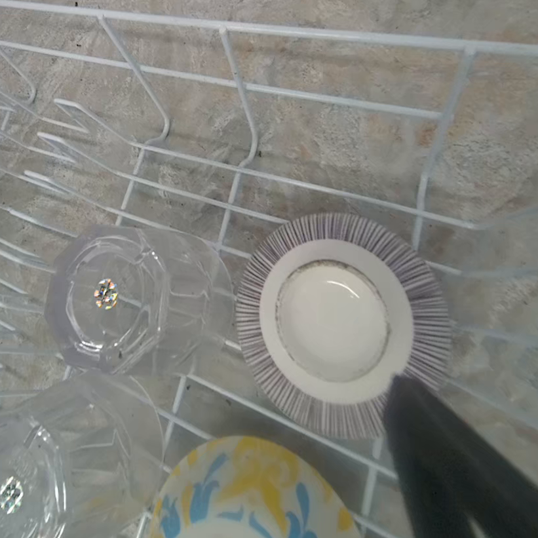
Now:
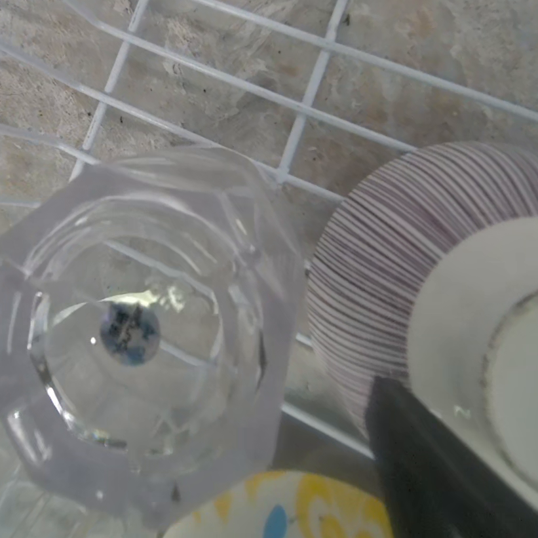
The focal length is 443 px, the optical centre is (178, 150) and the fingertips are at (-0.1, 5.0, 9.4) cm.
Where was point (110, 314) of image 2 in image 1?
[98, 289]
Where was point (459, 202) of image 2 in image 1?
[284, 241]
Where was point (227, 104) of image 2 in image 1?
[195, 211]
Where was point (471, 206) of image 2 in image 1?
[288, 241]
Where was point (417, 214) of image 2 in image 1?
[269, 251]
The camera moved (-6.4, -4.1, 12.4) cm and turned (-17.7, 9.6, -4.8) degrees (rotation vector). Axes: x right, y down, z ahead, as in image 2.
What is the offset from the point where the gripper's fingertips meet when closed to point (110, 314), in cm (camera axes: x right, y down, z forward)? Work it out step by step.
In image 1: (98, 289)
Lens distortion: small
Corrected for the turn = (98, 289) rotated by (17.7, -9.6, 4.8) degrees = (17, 140)
Parallax in y = 140 - 314 = -174 px
Pixels from centre = 140 - 150 = -10 px
Depth = (focal length * move down - pixels from centre * move ahead) / parallax = (443 * (-4.1) - (-10) * 12.4) / (-174) = (-1816.3 - (-124)) / (-174) = -1692.3 / (-174) = 9.7 cm
Right of the camera ≈ -1.5 cm
Down from the camera ≈ 3.4 cm
Offset = (right, down, depth) - fingertips = (-1.5, 3.4, 9.7) - (-0.1, 5.0, 9.4) = (-1.4, -1.6, 0.3) cm
Is that point where the fingertips would close? maybe
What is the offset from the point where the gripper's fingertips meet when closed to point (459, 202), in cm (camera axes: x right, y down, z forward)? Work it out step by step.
In image 1: (284, 241)
Lens distortion: small
Corrected for the turn = (284, 241) rotated by (17.7, -9.6, 4.8) degrees = (204, 107)
Parallax in x = 204 - 459 = -255 px
Pixels from centre = 204 - 178 = 26 px
Depth = (focal length * move right - pixels from centre * move ahead) / parallax = (443 * (-6.4) - 26 * 12.4) / (-255) = (-2835.2 - 322.4) / (-255) = -3157.6 / (-255) = 12.4 cm
Right of the camera = (x - centre x) * depth / focal length = (459 - 178) * 12.4 / 443 = 7.9 cm
Down from the camera = (y - centre y) * depth / focal length = (202 - 150) * 12.4 / 443 = 1.5 cm
Offset = (right, down, depth) - fingertips = (7.9, 1.5, 12.4) - (-0.1, 5.0, 9.4) = (8.0, -3.5, 3.0) cm
Is that point where the fingertips would close? no
